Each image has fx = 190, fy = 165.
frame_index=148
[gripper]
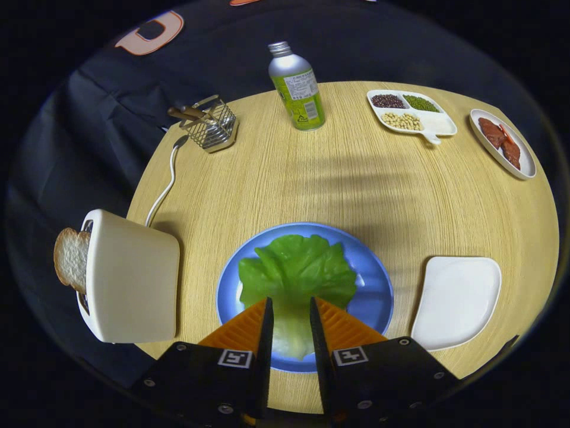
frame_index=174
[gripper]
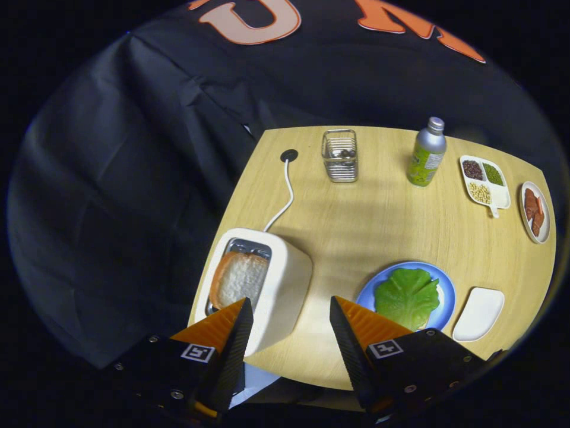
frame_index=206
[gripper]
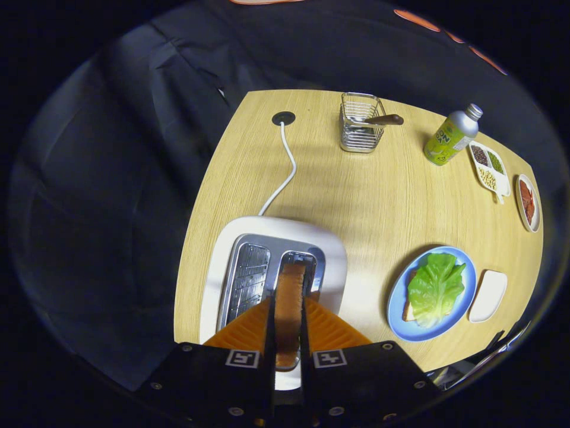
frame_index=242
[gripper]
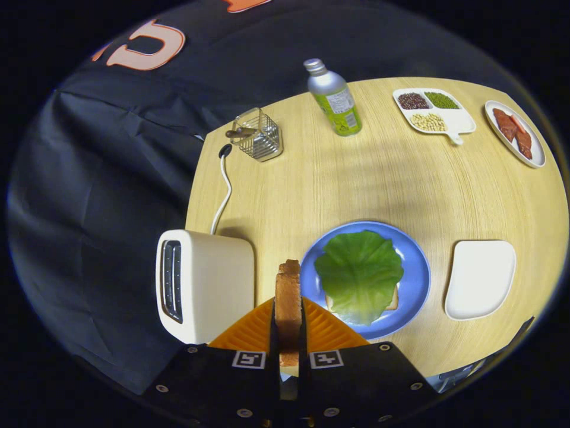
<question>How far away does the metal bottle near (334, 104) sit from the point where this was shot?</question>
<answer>roughly 25.8 centimeters</answer>
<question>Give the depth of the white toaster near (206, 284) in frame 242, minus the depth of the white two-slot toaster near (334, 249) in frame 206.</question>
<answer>9.8 centimeters</answer>
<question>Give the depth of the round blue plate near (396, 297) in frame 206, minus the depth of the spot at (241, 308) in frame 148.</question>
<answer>3.4 centimeters</answer>
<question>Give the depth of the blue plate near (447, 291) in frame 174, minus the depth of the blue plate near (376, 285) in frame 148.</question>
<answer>6.0 centimeters</answer>
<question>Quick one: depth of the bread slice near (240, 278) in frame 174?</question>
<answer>roughly 22.6 centimeters</answer>
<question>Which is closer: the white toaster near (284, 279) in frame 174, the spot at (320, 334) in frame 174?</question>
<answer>the white toaster near (284, 279) in frame 174</answer>
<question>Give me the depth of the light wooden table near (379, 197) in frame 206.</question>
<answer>roughly 32.7 centimeters</answer>
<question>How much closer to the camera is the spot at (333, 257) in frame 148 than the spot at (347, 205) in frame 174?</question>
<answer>22.3 centimeters</answer>
